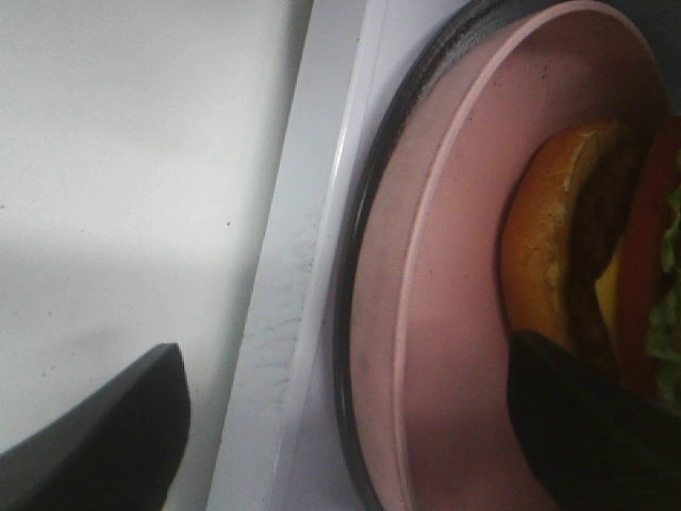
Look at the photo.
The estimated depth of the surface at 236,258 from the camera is eighteen centimetres.
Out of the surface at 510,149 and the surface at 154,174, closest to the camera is the surface at 154,174.
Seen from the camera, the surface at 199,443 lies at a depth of eighteen centimetres.
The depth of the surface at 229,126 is seventeen centimetres.
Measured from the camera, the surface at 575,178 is seventeen centimetres away.
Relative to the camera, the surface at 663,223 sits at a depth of fifteen centimetres.
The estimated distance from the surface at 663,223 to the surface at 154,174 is fifteen centimetres.
